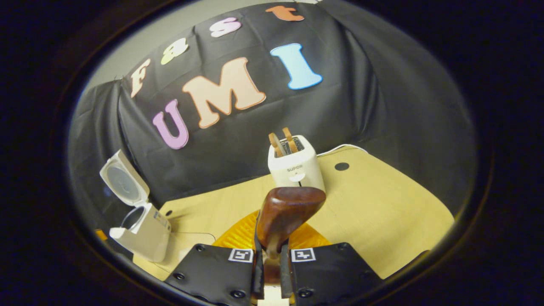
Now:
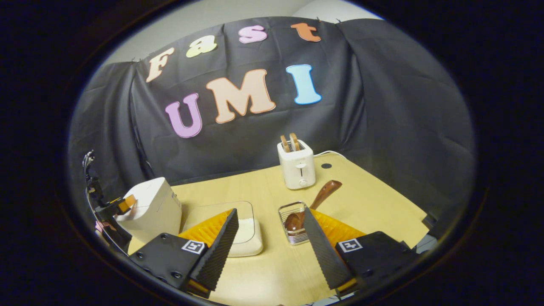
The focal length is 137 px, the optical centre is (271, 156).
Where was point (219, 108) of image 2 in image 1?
[200, 110]
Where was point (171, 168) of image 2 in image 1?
[170, 183]
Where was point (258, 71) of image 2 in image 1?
[237, 60]
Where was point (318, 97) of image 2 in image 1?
[318, 77]
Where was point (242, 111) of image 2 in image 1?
[226, 110]
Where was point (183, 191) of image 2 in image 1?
[178, 208]
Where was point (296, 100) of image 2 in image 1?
[291, 85]
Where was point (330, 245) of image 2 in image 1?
on the gripper
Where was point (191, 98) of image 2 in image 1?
[171, 105]
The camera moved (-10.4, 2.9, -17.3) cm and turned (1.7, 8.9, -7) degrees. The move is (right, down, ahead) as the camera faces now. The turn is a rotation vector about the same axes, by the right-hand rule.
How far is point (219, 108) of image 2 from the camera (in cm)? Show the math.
Same point in image 1: (200, 110)
Lens distortion: too large to triangulate
Estimated depth ≈ 72.3 cm
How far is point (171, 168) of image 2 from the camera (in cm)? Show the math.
Same point in image 1: (170, 183)
Lens distortion: too large to triangulate
Estimated depth ≈ 77.2 cm
